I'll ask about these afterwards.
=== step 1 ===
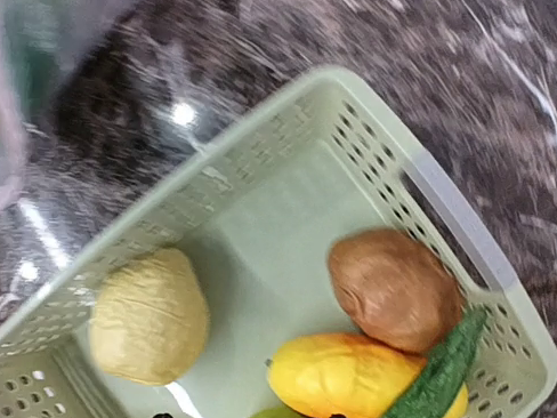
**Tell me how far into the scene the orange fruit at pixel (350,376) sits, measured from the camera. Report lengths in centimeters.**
Maybe 18.8 cm.

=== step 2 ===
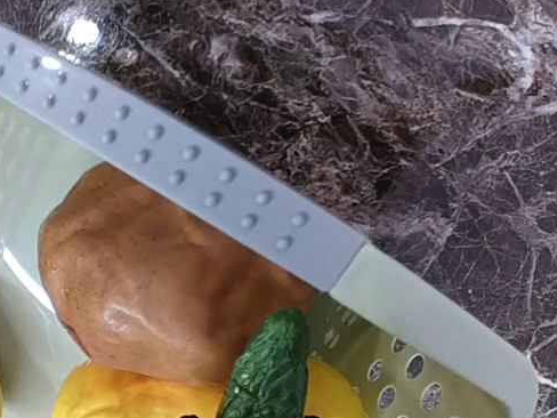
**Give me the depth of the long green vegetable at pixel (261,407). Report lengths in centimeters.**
The depth is 7.4 cm.

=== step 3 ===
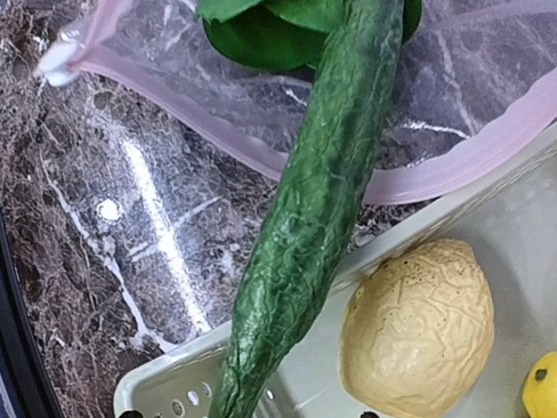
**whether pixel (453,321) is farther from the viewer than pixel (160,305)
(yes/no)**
no

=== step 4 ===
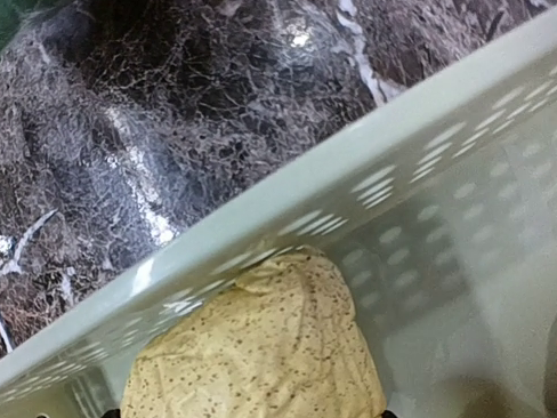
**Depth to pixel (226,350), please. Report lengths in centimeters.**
It's 7.3 cm away.

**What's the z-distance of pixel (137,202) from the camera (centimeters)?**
15.6 cm.

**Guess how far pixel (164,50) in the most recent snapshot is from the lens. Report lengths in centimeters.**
Somewhere near 15.4 cm.

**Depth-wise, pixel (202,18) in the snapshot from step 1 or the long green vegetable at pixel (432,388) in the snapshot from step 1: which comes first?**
Going with the long green vegetable at pixel (432,388) in the snapshot from step 1.

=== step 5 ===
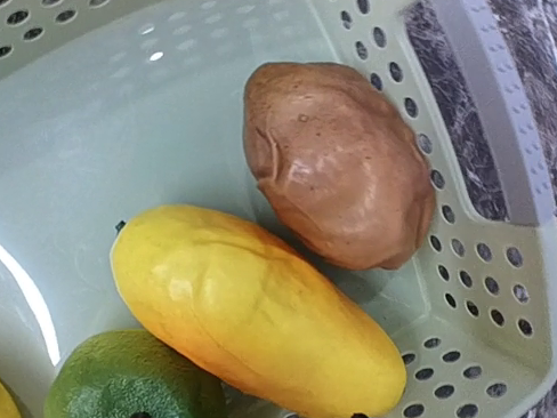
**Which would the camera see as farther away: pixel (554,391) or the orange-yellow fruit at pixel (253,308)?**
I'd go with pixel (554,391).

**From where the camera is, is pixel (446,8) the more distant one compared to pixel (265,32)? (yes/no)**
no

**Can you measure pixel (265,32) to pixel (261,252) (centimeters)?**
Somewhere around 10.2 cm.

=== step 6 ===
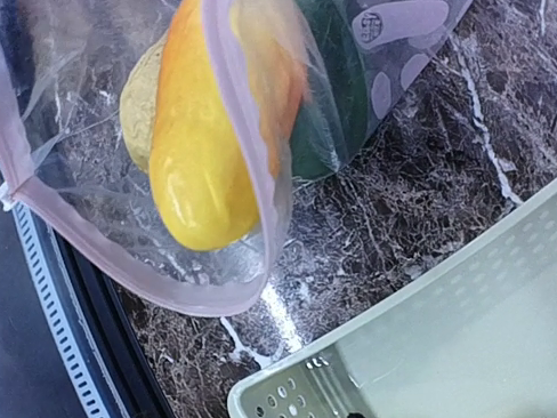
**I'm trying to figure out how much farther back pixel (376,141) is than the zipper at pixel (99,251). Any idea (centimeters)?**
About 11.8 cm further away.

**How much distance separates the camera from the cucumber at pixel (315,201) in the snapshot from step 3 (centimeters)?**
The camera is 10.7 cm from the cucumber at pixel (315,201) in the snapshot from step 3.

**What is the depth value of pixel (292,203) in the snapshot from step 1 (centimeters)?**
Close to 25.9 cm.

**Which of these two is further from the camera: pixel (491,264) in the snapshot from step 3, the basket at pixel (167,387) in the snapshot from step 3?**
Pixel (491,264) in the snapshot from step 3.

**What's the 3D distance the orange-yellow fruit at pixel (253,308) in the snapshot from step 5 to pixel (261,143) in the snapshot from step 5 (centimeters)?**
5.3 cm or so.

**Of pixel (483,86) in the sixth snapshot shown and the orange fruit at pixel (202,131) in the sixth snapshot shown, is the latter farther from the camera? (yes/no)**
no

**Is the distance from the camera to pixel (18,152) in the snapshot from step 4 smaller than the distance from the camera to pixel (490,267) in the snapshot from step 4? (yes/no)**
no

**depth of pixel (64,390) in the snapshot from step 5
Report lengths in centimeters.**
It's roughly 11.1 cm from the lens.

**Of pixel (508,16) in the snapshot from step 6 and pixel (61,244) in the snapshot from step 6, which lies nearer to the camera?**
Pixel (508,16) in the snapshot from step 6 is nearer.

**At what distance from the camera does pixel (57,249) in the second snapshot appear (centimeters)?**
Roughly 9.1 cm.

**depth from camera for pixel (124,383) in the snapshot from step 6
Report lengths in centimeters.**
Maybe 33.8 cm.

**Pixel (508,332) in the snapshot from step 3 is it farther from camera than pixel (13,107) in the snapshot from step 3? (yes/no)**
no

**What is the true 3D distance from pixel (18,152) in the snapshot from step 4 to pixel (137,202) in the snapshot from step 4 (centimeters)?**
Just about 8.8 cm.

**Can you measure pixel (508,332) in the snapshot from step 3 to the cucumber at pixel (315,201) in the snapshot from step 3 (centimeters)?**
I get 15.1 cm.

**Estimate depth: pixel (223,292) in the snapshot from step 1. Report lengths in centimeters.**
Its depth is about 25.2 cm.

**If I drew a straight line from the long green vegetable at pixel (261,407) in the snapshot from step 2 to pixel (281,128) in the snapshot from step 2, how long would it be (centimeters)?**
The distance is about 9.4 cm.

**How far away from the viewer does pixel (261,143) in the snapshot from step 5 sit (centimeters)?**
12.6 cm.

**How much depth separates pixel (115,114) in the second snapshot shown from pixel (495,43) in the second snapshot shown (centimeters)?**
Approximately 7.3 cm.

